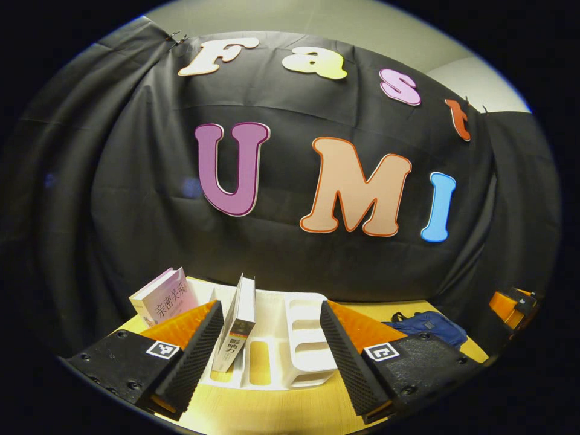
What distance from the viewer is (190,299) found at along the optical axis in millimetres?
343

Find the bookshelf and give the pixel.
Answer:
(306, 350)

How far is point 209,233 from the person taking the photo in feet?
1.96

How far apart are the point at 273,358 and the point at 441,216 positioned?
0.79m

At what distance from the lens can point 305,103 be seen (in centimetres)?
51.4

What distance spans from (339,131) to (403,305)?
0.82m

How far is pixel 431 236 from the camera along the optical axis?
610 millimetres

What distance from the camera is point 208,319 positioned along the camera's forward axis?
99 millimetres

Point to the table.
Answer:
[275,410]

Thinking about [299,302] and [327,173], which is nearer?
[299,302]

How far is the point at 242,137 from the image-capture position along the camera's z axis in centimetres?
45.5

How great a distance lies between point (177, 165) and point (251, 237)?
1.204 feet

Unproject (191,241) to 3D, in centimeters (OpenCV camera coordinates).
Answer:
(-33.8, 9.4, 60.2)

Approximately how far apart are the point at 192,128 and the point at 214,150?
0.13 m

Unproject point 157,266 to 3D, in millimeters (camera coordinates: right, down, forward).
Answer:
(-478, 204, 560)

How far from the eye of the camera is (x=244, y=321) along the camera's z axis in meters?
0.23

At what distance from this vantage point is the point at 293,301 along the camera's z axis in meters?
0.40

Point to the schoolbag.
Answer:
(429,327)

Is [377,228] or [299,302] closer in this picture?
[299,302]
